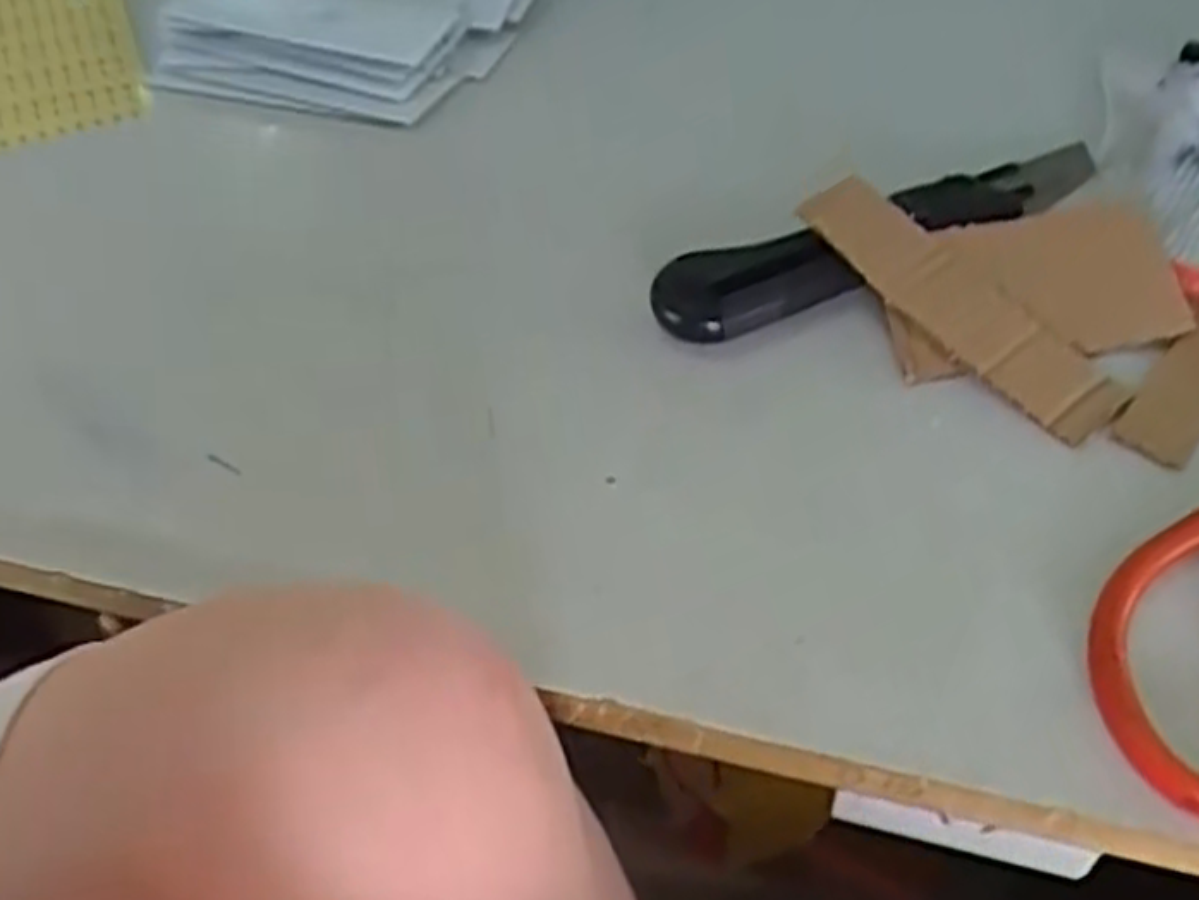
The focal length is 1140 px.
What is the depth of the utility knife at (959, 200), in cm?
40.0
